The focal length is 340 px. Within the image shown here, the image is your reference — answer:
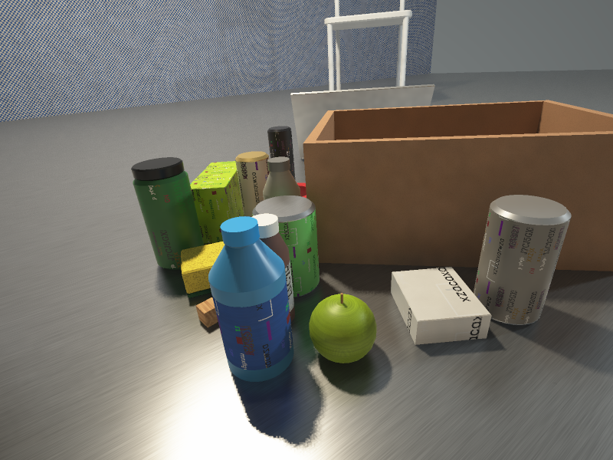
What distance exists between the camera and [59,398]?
12.00 inches

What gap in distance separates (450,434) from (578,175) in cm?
31.6

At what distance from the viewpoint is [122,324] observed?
0.390 metres

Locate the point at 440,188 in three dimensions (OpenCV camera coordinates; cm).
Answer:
(16.3, -5.0, 40.8)

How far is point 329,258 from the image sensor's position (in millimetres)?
477

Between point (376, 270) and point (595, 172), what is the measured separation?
26.8cm

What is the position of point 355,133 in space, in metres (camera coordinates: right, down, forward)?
(0.099, -0.193, 0.672)

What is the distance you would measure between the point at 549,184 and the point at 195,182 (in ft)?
1.593

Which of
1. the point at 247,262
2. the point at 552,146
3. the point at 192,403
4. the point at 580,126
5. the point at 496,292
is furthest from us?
the point at 580,126

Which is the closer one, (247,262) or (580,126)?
(247,262)

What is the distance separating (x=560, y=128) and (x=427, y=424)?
529 mm

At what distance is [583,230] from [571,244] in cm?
2.2

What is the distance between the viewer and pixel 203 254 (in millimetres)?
448

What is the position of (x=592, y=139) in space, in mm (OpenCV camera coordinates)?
(306, -97, 359)

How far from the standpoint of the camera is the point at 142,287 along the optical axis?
45.7 cm

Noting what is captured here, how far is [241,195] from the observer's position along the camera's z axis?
1.789 ft

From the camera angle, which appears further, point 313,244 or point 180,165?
point 180,165

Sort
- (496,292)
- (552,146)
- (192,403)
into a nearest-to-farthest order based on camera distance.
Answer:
(192,403) → (496,292) → (552,146)

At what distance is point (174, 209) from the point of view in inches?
17.70

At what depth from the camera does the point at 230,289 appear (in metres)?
0.264

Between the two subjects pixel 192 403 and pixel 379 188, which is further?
pixel 379 188

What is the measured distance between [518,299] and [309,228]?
0.728ft

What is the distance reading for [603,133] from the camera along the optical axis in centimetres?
36.0
